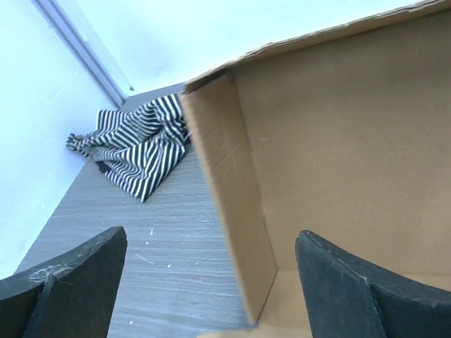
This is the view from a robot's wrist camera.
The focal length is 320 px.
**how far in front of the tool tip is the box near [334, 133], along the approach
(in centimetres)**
9.1 centimetres

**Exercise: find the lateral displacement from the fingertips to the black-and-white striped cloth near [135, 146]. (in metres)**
0.124 metres left

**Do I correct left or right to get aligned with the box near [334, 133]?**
right

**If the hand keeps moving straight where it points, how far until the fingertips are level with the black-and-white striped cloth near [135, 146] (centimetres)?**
30.4 centimetres

